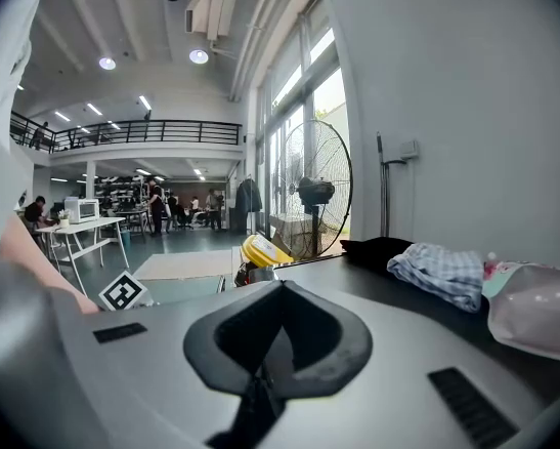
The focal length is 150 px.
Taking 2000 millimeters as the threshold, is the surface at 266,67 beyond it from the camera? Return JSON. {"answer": true}
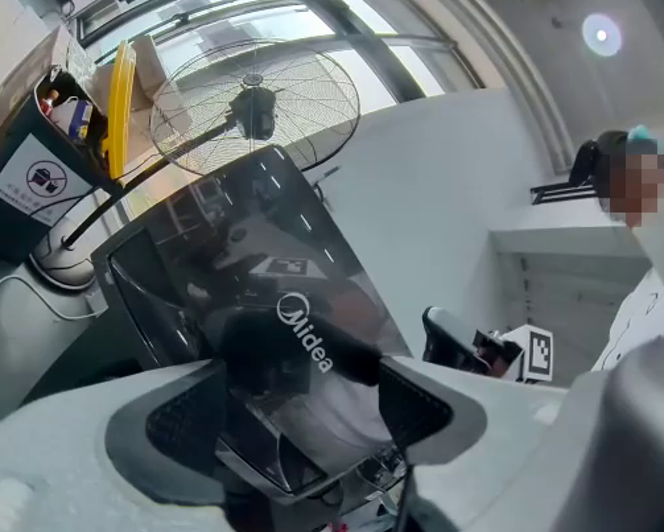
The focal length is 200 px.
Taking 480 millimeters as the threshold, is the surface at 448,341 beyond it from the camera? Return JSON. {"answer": false}
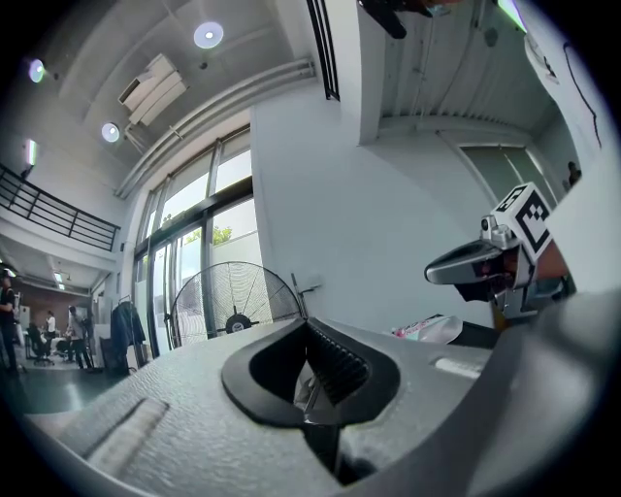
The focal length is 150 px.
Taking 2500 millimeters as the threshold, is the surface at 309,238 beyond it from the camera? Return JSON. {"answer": false}
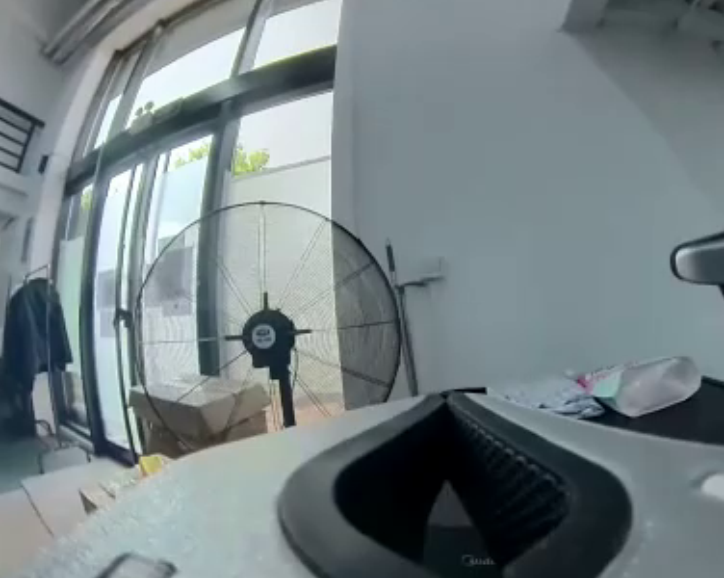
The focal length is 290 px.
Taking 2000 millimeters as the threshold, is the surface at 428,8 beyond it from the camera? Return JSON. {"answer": false}
